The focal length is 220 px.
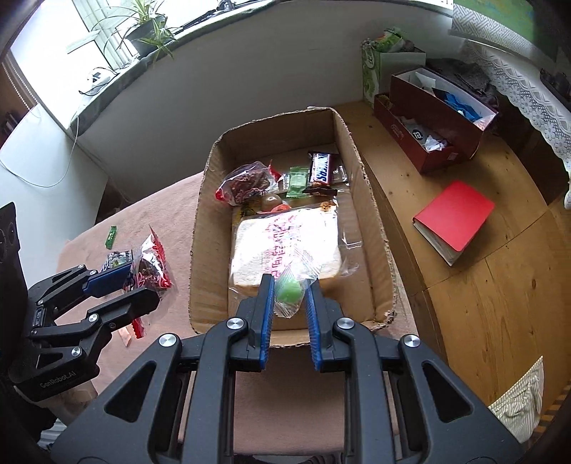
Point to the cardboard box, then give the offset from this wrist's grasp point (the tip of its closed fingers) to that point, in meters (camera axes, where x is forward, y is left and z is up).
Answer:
(371, 218), offset (0.055, -0.074, 0.043)

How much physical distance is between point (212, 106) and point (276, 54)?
0.275 metres

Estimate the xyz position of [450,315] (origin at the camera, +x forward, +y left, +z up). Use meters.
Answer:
(0.356, -0.360, -0.199)

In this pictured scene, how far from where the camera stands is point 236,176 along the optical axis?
0.800 feet

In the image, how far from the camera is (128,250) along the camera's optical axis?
311 millimetres

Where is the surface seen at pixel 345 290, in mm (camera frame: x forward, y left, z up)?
(204, -58, -64)

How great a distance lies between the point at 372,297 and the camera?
7.64 inches

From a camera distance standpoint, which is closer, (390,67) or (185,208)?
(185,208)

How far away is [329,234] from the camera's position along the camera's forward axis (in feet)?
0.653

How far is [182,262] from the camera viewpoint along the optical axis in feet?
0.897

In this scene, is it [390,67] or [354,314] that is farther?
[390,67]

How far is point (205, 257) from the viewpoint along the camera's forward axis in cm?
21.3

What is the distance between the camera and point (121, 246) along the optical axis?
32.0 cm

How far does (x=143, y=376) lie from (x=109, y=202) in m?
1.082

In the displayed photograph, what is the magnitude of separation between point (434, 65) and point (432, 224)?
0.593 metres

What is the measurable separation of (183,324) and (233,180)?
0.187m

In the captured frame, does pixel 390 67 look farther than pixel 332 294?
Yes

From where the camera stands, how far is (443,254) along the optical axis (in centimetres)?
41.2
